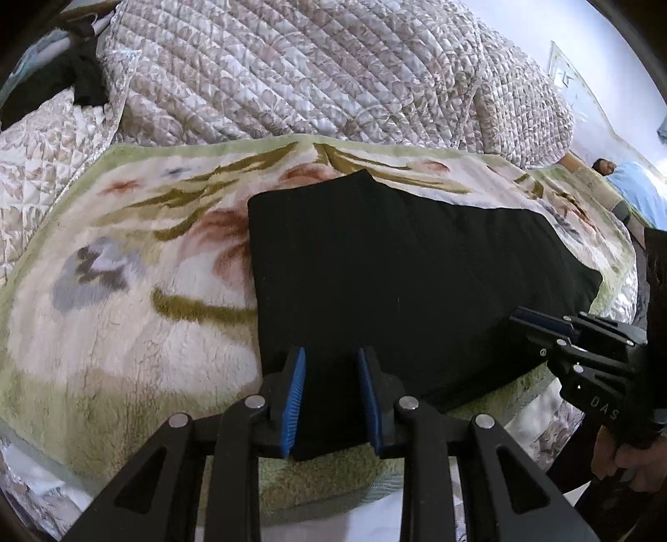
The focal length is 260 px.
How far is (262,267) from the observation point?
157 mm

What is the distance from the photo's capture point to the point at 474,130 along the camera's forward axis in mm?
503

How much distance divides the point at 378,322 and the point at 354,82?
19.23 inches

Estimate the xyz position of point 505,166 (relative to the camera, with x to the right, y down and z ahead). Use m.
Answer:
(0.440, -0.301, 0.479)

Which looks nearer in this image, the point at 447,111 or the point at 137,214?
the point at 137,214

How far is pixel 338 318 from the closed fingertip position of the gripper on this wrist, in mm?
19

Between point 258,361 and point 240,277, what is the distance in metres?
0.066

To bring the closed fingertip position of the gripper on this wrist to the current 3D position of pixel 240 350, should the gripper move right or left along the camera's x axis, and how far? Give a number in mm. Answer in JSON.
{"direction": "left", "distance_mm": 46}

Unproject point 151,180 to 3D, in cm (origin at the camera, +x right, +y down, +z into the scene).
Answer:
(-22.7, -13.5, 24.6)

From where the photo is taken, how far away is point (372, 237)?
18.2 cm

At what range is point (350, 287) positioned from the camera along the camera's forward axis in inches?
5.95

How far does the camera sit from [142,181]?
0.240 meters

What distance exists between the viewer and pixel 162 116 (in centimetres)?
31.3

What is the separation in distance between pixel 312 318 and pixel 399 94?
1.647 ft

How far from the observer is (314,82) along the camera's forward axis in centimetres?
37.5

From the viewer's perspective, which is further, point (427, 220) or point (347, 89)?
point (347, 89)

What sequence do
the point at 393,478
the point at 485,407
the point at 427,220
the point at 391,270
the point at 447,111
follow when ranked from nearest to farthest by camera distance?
the point at 393,478, the point at 485,407, the point at 391,270, the point at 427,220, the point at 447,111

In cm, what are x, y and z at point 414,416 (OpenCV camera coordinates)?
(2.6, 4.0, 6.9)

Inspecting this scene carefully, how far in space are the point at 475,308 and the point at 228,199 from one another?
24.3cm

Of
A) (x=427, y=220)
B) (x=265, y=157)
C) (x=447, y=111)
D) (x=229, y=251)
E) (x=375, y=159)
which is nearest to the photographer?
(x=229, y=251)

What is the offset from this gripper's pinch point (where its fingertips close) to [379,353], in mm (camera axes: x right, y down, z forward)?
(26, 0, -3)

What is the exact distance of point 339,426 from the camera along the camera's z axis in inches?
4.04

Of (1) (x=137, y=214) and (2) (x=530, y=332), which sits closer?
(2) (x=530, y=332)

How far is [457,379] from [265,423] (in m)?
0.106

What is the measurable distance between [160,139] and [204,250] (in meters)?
0.366

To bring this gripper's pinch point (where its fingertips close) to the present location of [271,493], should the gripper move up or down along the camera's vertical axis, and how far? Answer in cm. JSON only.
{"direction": "down", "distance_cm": 5.2}

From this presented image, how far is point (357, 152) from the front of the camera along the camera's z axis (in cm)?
37.6
